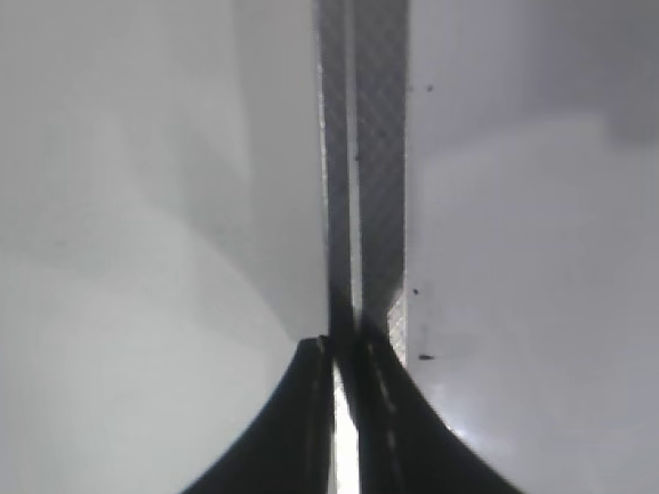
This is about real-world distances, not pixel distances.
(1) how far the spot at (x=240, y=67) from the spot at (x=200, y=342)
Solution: about 6.1 centimetres
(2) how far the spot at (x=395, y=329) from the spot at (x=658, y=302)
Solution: about 5.7 centimetres
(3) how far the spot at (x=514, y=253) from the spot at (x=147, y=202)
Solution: about 7.8 centimetres
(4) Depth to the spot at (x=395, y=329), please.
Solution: about 12.6 centimetres
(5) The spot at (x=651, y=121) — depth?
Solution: about 10.8 centimetres
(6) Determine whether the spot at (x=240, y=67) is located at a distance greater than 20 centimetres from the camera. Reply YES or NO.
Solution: NO
